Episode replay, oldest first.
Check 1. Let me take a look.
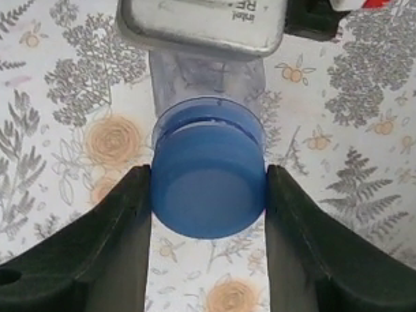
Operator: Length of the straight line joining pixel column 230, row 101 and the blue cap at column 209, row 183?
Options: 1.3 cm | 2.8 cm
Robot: 2.8 cm
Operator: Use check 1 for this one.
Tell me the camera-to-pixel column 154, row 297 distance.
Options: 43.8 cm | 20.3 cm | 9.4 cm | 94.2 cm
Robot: 43.8 cm
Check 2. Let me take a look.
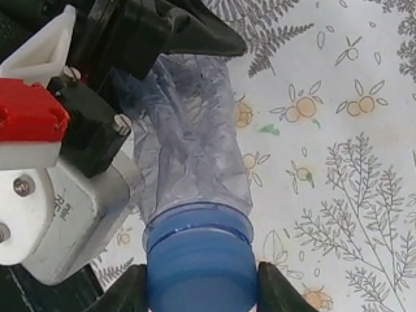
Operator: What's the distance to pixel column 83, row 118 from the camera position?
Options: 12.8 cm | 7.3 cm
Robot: 12.8 cm
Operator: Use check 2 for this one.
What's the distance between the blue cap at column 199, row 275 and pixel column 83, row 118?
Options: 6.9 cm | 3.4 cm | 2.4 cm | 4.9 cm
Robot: 4.9 cm
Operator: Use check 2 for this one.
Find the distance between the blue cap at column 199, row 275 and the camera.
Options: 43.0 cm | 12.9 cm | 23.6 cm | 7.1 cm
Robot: 12.9 cm
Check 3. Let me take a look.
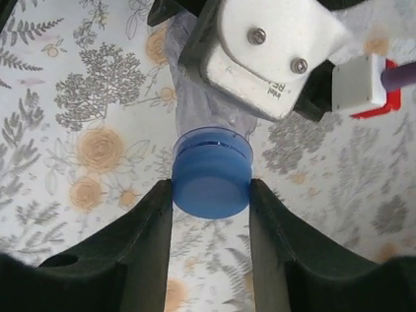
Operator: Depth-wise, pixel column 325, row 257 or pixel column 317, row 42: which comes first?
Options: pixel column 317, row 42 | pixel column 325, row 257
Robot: pixel column 325, row 257
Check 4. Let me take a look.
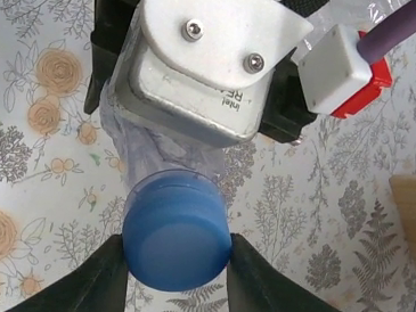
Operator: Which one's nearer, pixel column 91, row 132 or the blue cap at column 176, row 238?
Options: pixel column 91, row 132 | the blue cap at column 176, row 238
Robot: the blue cap at column 176, row 238
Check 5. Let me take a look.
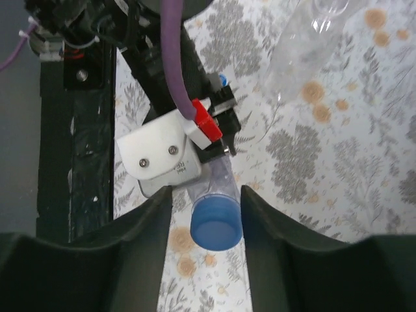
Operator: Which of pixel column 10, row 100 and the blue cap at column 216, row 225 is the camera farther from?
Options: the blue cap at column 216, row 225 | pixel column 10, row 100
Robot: pixel column 10, row 100
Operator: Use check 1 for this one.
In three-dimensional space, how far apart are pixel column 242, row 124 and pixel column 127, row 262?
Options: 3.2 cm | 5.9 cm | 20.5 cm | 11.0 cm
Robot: 5.9 cm
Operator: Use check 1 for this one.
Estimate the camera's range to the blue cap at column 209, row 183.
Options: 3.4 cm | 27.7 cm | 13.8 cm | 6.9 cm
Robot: 13.8 cm
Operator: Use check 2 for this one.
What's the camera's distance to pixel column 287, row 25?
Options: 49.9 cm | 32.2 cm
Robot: 32.2 cm
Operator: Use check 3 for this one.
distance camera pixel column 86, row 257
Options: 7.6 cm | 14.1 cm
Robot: 7.6 cm
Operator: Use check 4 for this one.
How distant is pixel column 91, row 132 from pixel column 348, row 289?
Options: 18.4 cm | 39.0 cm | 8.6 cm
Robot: 39.0 cm
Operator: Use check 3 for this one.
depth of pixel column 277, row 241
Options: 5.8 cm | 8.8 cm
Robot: 8.8 cm
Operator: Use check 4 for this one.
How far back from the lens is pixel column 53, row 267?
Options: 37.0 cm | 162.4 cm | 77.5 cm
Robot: 37.0 cm
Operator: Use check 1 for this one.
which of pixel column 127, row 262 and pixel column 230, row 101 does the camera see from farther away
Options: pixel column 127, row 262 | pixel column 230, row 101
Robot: pixel column 230, row 101
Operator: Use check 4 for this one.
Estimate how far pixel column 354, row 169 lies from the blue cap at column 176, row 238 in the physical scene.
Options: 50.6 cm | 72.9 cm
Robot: 50.6 cm
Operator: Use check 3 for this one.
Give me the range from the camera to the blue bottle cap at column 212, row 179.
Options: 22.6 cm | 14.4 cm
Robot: 14.4 cm
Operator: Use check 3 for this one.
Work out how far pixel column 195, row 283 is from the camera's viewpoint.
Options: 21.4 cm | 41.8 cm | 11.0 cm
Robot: 41.8 cm
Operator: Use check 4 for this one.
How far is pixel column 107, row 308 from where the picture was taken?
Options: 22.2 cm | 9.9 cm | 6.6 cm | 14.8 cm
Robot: 9.9 cm
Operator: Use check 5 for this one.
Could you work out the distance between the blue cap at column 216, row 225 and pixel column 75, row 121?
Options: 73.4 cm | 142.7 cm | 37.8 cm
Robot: 37.8 cm
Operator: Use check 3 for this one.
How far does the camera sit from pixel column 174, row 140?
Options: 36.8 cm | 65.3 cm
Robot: 36.8 cm
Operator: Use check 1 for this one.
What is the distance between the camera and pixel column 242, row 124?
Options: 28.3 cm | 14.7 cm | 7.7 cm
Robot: 14.7 cm
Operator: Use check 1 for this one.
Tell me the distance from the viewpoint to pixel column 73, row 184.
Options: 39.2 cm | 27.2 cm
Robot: 39.2 cm
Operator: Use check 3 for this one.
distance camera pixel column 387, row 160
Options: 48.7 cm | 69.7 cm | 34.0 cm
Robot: 48.7 cm
